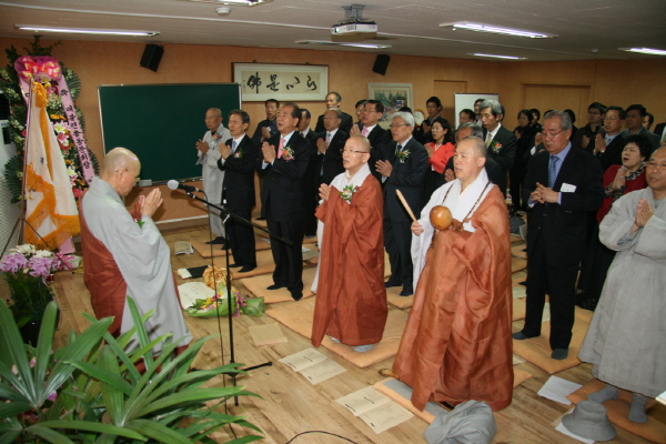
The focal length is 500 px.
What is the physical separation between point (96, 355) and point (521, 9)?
3987 millimetres

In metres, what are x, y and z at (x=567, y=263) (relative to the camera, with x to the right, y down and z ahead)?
(1.55, 0.28, 3.30)

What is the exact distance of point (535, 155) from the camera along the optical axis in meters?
3.55

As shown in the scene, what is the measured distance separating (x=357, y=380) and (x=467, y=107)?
8.16m

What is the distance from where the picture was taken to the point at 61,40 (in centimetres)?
590

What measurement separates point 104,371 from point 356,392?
212cm

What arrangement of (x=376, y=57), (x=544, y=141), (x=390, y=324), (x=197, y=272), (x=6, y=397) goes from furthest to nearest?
1. (x=376, y=57)
2. (x=197, y=272)
3. (x=390, y=324)
4. (x=544, y=141)
5. (x=6, y=397)

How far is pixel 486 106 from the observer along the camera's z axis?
4863mm

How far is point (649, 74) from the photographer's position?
8797 millimetres

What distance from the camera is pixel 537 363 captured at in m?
3.44

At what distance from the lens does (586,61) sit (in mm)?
9617

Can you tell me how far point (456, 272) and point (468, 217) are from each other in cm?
33

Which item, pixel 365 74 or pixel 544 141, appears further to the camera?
pixel 365 74

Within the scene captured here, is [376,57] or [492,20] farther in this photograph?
[376,57]

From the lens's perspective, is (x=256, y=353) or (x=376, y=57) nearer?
(x=256, y=353)

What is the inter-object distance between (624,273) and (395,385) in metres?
1.48

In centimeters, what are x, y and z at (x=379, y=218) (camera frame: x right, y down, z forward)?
(32, -3, 342)

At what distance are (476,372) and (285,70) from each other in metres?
6.02

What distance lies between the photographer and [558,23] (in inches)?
189

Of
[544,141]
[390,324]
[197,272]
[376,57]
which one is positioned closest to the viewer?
[544,141]

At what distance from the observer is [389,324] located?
4.06 meters

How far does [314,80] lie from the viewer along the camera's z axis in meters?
8.06

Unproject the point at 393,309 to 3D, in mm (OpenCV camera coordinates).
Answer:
(531, 764, 4383)
